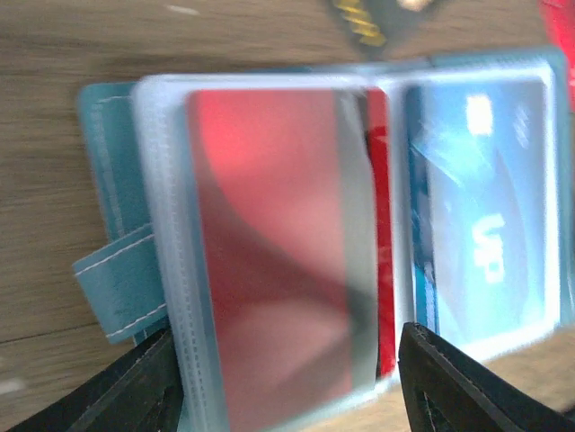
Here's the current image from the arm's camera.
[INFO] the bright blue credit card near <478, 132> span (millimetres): 85
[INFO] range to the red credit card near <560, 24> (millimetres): 127
